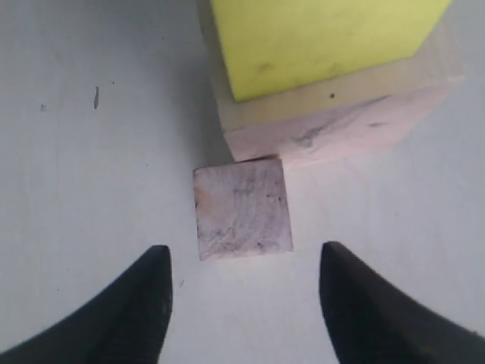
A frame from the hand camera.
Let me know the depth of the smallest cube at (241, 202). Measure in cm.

About 15.5 centimetres

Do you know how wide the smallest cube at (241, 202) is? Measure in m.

About 0.038 metres

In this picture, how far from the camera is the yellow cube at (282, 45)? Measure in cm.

About 9.6 centimetres

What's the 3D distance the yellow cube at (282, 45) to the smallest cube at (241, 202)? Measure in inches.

About 3.0 inches

